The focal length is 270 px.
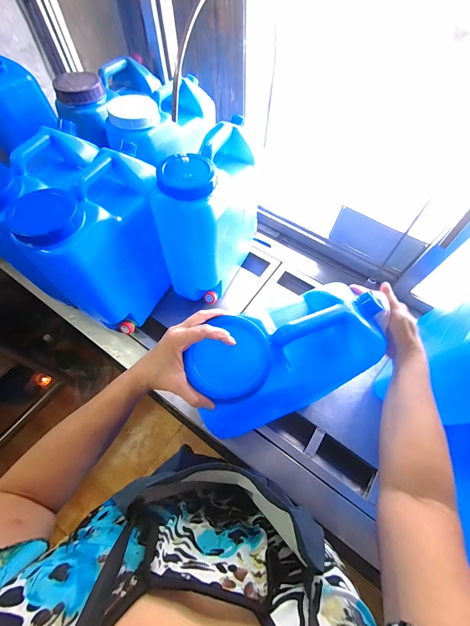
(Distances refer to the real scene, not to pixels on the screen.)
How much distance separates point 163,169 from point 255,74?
36.54 inches

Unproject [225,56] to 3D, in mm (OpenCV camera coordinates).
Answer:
(-41, -1052, 1102)

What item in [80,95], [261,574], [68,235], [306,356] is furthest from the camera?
[80,95]

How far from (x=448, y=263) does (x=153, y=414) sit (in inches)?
67.66

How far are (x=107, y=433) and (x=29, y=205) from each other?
17.52 inches

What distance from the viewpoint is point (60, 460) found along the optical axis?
328mm

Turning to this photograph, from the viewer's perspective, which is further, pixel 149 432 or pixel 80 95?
pixel 149 432

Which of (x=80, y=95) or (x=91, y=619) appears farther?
(x=80, y=95)

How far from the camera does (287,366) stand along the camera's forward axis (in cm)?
40.0

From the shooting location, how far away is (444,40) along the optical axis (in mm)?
770

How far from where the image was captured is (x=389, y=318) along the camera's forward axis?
0.431 m

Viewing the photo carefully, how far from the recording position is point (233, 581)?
0.661ft

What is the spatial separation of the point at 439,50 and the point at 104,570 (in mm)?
1310

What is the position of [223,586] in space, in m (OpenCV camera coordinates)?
(-0.008, 0.200, 0.197)

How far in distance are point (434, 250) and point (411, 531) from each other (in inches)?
28.22

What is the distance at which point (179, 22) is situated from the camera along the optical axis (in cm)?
107.5

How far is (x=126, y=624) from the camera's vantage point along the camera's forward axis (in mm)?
165

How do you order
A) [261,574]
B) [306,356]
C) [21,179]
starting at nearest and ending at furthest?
[261,574], [306,356], [21,179]

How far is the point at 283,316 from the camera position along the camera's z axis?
463mm

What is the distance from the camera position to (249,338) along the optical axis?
14.80 inches

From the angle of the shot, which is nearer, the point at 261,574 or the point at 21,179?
the point at 261,574

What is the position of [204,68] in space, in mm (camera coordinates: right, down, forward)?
(-132, -1060, 1165)

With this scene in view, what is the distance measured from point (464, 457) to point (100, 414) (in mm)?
650
